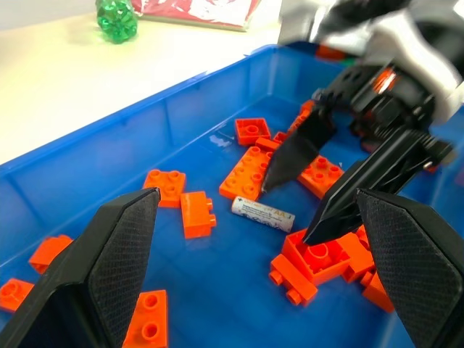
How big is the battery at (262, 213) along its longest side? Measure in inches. Roughly 1.8in.
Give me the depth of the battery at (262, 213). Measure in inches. Roughly 7.9in.
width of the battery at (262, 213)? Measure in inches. Roughly 0.5in.
